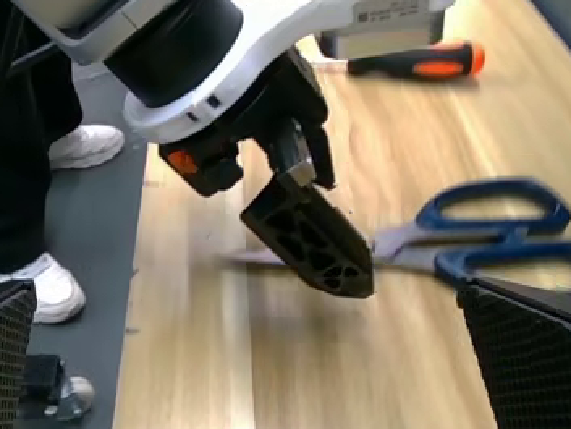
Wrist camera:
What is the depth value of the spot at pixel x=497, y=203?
Around 13.7 inches.
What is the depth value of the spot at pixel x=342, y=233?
Around 9.9 inches.
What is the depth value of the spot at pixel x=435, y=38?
Around 8.6 inches.
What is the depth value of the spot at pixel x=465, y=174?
Around 14.3 inches.
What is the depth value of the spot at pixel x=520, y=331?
Around 3.6 inches.
